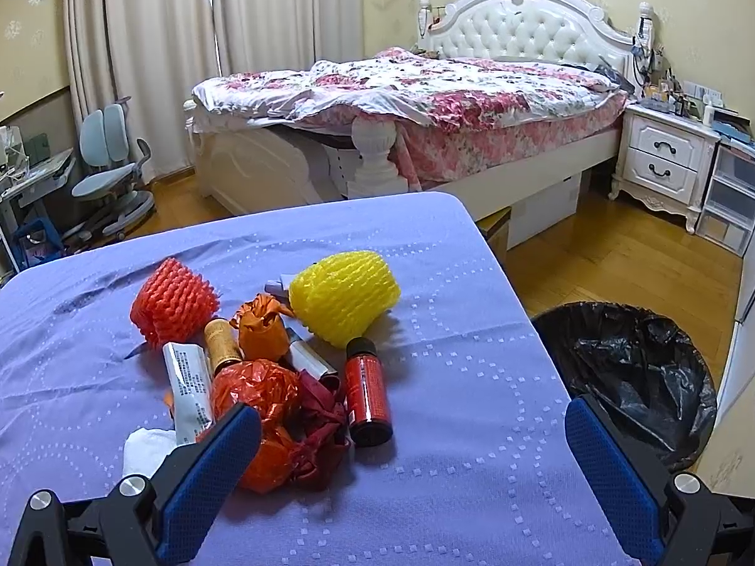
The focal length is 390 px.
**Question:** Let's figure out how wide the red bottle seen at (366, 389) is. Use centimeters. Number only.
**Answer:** 2.2

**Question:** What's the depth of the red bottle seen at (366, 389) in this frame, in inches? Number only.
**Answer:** 8.3

